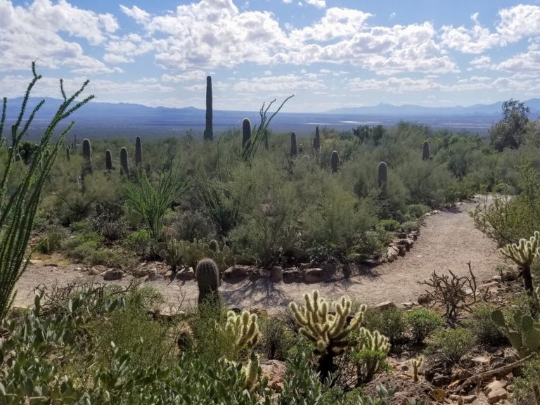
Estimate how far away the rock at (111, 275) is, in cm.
961.7
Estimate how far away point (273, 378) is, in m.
4.891
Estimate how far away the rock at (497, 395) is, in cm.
452.3
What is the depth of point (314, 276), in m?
9.602
